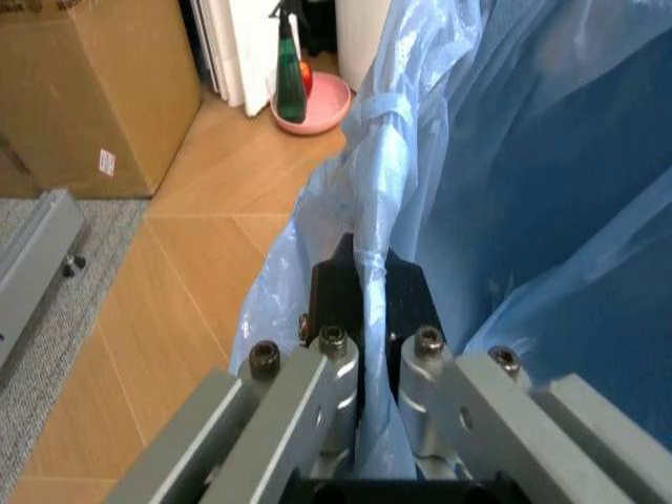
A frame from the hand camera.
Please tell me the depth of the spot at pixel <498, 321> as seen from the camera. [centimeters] It's roughly 25.8 cm from the lens.
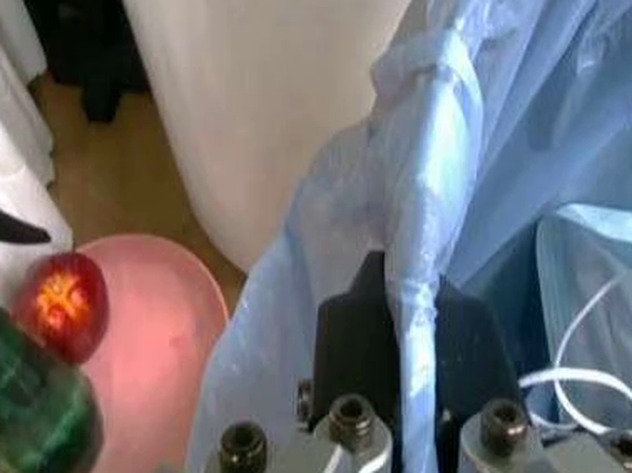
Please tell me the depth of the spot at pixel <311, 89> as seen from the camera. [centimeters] It's roughly 34.4 cm from the lens.
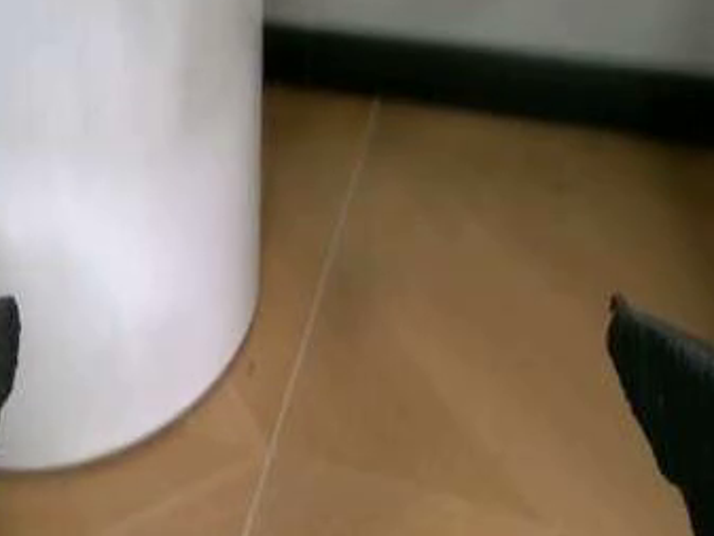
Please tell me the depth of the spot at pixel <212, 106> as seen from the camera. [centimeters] It's roughly 46.0 cm from the lens.
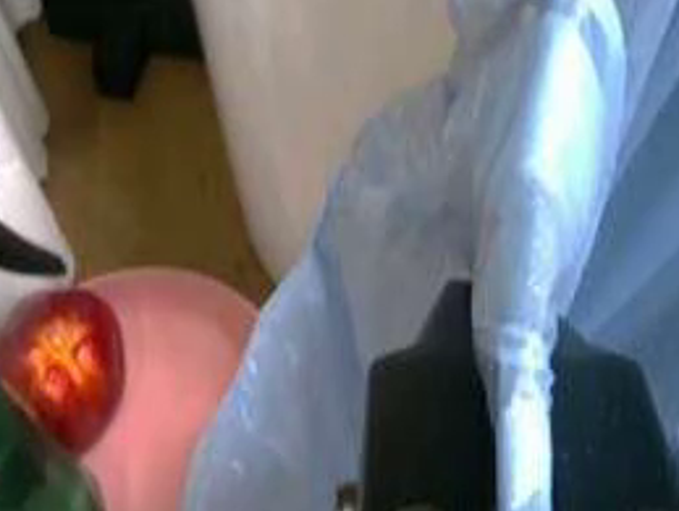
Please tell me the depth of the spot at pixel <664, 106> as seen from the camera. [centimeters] It's roughly 19.3 cm from the lens.
